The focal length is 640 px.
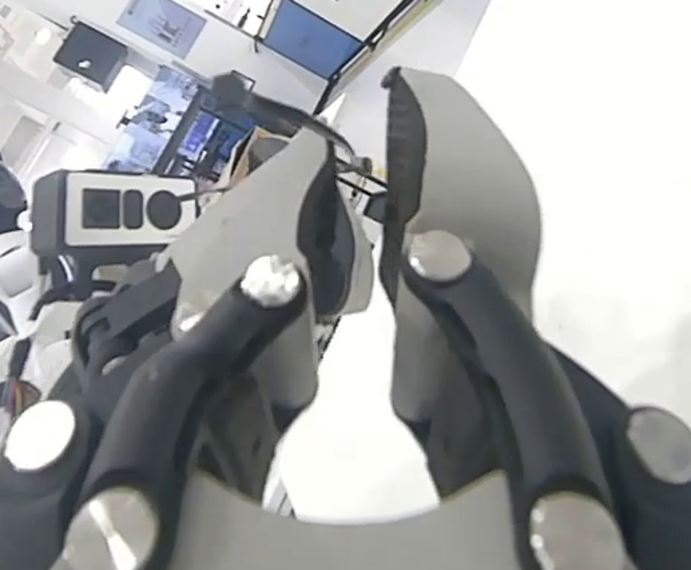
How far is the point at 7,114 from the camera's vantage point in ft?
19.52

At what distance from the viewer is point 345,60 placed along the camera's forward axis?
4612 millimetres

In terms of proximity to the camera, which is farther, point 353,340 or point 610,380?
point 353,340

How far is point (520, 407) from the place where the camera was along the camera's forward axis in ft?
0.25

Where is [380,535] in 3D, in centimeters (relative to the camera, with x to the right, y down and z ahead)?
(0.4, 2.4, 7.2)

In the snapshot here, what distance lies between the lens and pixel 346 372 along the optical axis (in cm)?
55.9

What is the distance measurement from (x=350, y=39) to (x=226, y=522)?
15.444 ft

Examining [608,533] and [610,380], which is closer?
[608,533]

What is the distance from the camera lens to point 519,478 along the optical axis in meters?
0.07

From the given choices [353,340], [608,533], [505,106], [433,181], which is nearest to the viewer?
[608,533]

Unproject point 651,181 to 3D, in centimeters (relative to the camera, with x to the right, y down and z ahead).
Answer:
(15.2, -5.2, 28.3)

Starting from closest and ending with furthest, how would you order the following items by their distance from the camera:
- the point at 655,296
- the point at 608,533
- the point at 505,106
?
the point at 608,533
the point at 655,296
the point at 505,106

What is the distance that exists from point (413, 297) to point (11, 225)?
1807 mm

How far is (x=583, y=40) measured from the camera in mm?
393

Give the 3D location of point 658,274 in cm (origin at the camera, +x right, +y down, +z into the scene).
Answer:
(13.7, -0.8, 26.0)

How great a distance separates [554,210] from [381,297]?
0.723 feet

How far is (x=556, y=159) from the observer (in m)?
0.37

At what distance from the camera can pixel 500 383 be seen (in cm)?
7.9

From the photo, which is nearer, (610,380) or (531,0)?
(610,380)

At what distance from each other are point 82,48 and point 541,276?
5.08 metres

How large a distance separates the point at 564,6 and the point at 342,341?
362 mm

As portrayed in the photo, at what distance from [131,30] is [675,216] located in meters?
4.93

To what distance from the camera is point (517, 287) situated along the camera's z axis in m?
0.10
